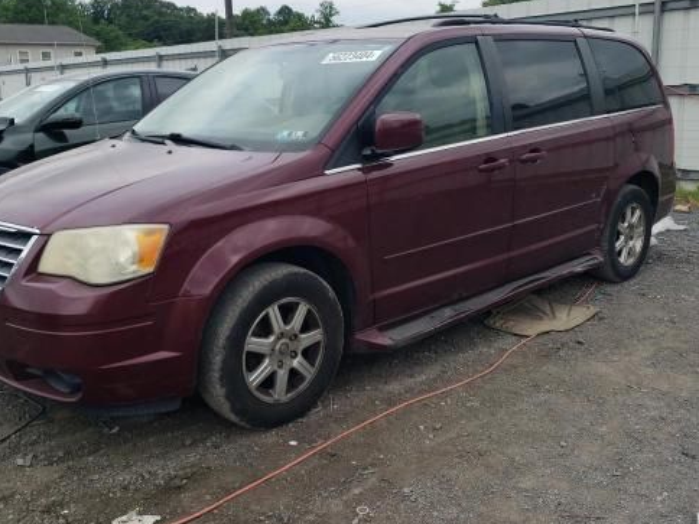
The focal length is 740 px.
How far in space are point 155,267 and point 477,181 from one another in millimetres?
1946

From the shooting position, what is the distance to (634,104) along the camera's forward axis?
5.40 m

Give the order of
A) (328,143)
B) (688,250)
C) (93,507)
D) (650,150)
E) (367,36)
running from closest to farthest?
(93,507), (328,143), (367,36), (650,150), (688,250)

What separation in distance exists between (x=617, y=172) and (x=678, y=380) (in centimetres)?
173

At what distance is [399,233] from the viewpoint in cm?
375

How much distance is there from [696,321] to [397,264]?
2.32 metres

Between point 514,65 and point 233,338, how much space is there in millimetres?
2470

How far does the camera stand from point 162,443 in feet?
11.0

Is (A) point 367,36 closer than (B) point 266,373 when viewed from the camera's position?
No

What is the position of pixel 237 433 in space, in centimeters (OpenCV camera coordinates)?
(-51, 78, 340)

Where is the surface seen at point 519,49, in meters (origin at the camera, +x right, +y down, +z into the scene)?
(1.03, -1.29, 4.49)

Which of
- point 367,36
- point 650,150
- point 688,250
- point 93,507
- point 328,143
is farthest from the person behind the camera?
point 688,250

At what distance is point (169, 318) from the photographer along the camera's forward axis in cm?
297

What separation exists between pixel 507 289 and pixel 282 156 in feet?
5.87

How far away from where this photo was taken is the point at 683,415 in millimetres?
3640

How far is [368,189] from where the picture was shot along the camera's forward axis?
3.57 meters

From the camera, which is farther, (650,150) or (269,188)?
(650,150)

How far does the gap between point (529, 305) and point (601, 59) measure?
1.78 meters

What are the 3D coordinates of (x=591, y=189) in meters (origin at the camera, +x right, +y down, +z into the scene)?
(1.61, -0.48, 5.01)

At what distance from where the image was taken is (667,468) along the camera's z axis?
10.4 ft

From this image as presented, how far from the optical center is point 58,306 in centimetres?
284

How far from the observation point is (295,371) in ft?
11.3

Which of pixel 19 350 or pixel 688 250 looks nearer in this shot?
pixel 19 350
